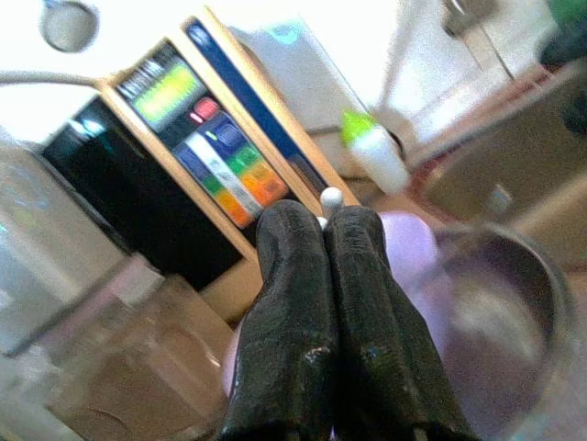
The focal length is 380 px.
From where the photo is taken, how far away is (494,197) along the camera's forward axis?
453mm

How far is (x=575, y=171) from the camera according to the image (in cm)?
45.3

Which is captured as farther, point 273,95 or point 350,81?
point 350,81

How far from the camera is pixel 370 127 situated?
43.4 cm

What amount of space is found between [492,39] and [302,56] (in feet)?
0.884

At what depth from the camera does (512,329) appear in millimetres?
173

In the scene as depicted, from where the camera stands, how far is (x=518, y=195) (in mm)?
455

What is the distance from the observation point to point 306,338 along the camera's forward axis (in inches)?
2.26

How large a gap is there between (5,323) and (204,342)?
0.143 m

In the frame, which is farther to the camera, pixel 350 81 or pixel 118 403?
pixel 350 81

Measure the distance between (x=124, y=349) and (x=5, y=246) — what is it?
10.8cm

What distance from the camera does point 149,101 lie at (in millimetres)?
360

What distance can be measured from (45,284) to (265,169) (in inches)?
8.38

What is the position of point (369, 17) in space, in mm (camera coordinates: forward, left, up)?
(506, -102, 280)

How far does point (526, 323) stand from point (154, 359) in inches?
9.61

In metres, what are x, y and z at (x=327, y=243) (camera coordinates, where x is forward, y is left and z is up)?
(0.089, -0.008, -0.005)

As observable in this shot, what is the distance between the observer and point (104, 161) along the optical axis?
1.230 feet

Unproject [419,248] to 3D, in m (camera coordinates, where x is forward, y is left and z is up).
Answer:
(0.193, -0.065, -0.015)

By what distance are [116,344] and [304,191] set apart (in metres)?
0.220

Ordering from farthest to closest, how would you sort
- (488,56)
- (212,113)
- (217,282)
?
(488,56)
(217,282)
(212,113)

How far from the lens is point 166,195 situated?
383 millimetres

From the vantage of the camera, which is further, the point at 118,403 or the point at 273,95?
the point at 273,95

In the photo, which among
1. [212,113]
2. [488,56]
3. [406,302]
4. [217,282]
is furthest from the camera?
[488,56]
